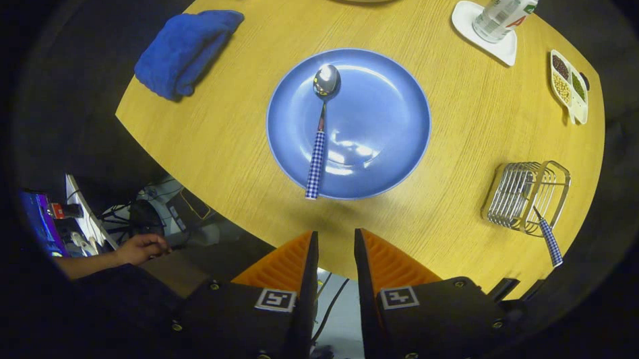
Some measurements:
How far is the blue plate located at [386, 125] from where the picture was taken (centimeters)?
28 cm
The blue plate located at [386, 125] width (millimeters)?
205 mm
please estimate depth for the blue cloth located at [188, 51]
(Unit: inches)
10 in
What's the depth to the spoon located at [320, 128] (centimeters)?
27 cm
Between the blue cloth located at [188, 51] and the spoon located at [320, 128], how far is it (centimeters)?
25 cm
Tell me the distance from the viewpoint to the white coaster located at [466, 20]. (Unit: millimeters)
288 mm
